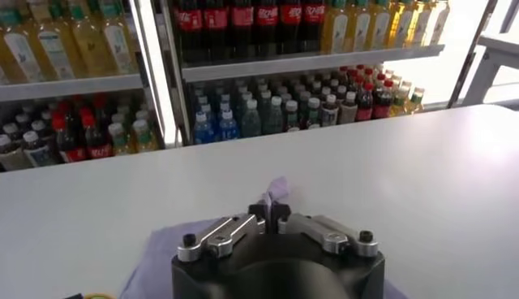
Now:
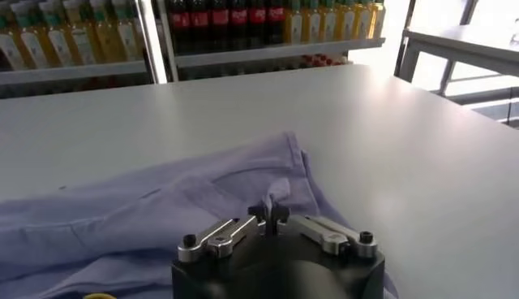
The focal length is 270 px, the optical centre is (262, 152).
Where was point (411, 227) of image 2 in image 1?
out of view
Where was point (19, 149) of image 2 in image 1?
out of view
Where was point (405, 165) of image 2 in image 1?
out of view
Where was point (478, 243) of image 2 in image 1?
out of view
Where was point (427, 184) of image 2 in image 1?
out of view
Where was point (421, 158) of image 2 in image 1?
out of view
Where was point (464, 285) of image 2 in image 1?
out of view
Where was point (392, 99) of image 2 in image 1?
out of view
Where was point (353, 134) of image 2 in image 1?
out of view
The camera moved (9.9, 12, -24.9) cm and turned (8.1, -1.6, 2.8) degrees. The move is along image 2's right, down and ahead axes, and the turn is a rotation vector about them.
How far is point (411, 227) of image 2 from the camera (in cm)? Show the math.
Match in image 1: out of view, so can't triangulate
Estimated depth ≈ 22.0 cm
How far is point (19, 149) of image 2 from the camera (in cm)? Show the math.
Match in image 1: out of view, so can't triangulate
Estimated depth ≈ 33.2 cm
